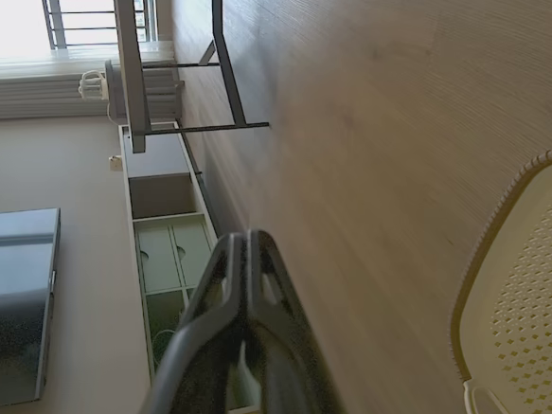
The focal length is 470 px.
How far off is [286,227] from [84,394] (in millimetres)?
938

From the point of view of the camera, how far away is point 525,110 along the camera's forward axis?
2.046 feet

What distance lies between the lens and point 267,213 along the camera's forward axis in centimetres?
195.3

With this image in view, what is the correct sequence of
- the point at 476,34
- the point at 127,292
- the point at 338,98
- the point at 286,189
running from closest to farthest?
the point at 476,34, the point at 338,98, the point at 286,189, the point at 127,292

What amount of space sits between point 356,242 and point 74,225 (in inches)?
69.17

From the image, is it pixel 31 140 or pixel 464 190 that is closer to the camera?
pixel 464 190

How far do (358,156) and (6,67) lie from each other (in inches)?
123.98

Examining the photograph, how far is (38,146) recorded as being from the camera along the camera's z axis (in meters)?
3.009

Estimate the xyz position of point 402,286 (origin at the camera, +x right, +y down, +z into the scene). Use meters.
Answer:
(0.251, 0.157, 0.971)

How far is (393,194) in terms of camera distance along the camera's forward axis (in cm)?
97.3

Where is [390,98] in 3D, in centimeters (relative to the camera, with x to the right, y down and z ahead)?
(23.1, -22.0, 95.1)

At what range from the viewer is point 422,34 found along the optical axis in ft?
2.687

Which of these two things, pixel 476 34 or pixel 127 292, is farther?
pixel 127 292

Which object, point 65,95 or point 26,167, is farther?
point 65,95

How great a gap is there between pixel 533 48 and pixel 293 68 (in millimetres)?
969

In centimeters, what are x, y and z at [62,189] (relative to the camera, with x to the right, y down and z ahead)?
(-123.7, -9.6, 264.1)

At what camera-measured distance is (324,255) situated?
1.386 meters

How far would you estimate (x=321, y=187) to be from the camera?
1356 mm

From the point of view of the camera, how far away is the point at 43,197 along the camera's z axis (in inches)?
101.20

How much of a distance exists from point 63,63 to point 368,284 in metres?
3.095

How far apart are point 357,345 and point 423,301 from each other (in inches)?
13.89

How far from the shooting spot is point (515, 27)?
623 millimetres

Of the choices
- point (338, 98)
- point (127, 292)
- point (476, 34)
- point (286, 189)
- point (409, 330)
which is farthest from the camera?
point (127, 292)
